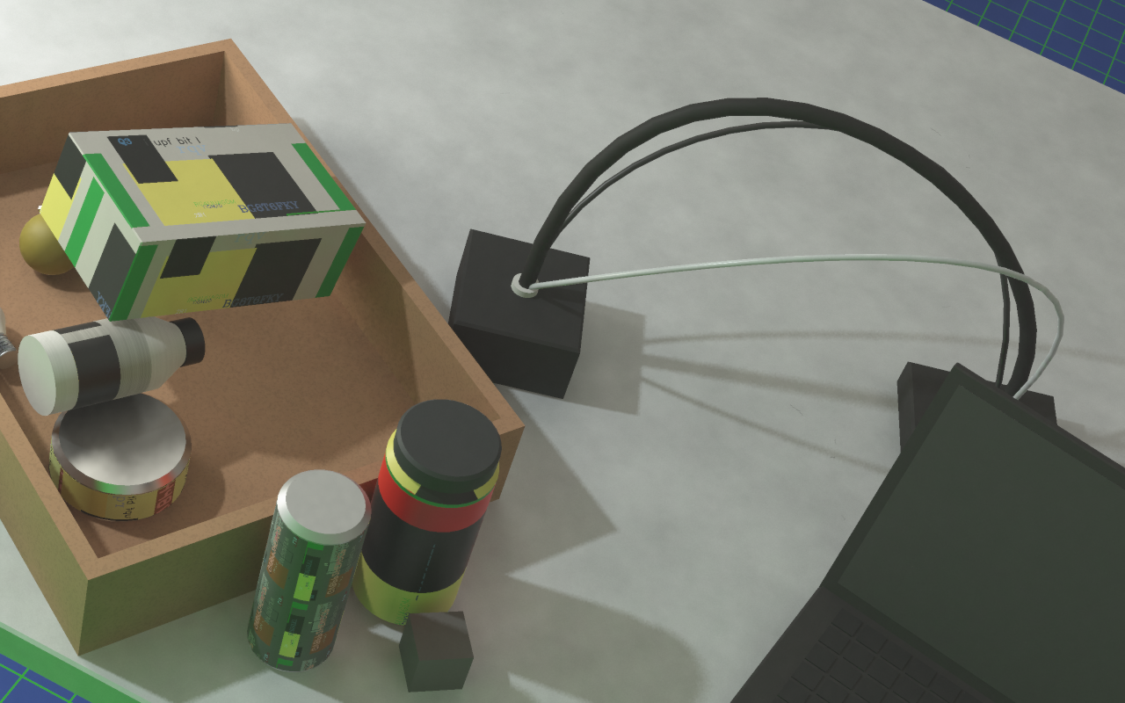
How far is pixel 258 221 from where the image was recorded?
1.260 meters

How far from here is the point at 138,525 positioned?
4.072 feet

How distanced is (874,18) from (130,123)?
720mm

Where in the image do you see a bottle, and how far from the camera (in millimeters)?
(105, 360), 1218 millimeters

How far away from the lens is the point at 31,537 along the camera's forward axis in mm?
1182

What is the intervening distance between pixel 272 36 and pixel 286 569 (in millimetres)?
606

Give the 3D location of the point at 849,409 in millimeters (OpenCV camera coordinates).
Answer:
(210, 43, 1472)

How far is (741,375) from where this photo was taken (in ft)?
4.817

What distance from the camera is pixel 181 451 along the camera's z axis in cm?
124.4

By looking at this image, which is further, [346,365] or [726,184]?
[726,184]

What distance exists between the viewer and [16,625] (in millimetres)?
1175

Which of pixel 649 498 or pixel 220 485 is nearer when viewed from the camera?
pixel 220 485

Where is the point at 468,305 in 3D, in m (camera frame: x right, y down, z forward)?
(-0.064, -0.032, 1.374)

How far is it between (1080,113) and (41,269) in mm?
951

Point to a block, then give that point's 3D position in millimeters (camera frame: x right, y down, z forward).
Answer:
(436,651), at (-75, 178, 1194)

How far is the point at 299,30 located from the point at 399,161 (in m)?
0.162

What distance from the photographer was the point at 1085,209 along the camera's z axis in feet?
5.614

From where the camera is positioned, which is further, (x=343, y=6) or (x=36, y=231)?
(x=343, y=6)

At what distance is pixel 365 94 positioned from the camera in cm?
158.0
